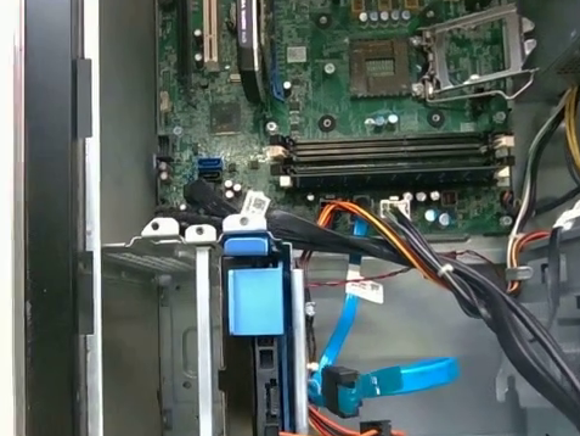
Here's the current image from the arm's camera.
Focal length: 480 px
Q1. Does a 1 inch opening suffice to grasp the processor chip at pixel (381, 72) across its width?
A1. no

